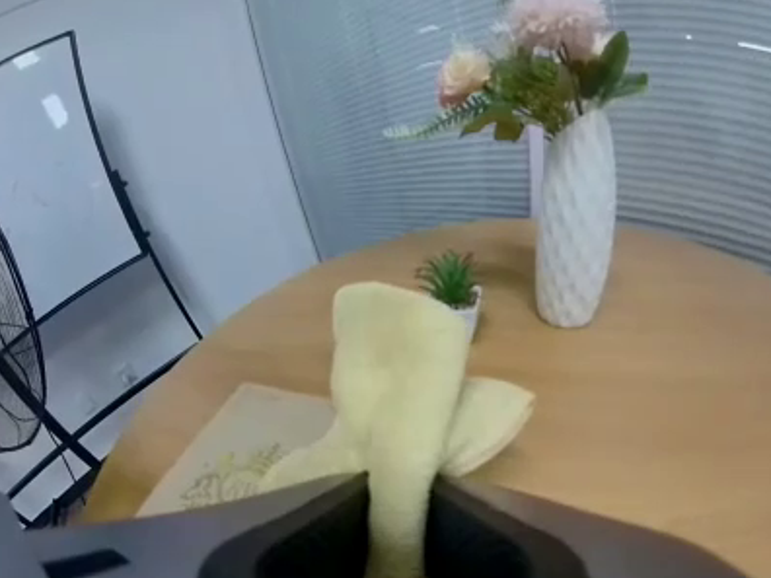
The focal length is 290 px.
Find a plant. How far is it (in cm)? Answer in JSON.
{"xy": [448, 277], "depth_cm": 27.3}
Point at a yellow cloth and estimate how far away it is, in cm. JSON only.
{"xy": [409, 421], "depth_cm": 10.1}
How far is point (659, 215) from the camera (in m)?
0.466
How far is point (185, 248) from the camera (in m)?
1.108
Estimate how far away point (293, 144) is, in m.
1.104
